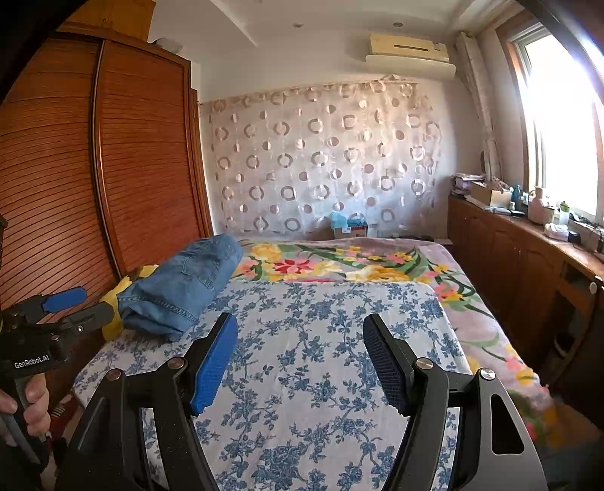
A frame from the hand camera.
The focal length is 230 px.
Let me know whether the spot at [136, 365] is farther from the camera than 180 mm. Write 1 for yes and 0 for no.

1

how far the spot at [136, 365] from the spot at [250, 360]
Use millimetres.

220

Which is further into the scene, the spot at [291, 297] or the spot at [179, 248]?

spot at [179, 248]

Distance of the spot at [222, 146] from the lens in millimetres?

2273

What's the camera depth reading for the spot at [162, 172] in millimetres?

1109

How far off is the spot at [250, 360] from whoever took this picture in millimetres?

360

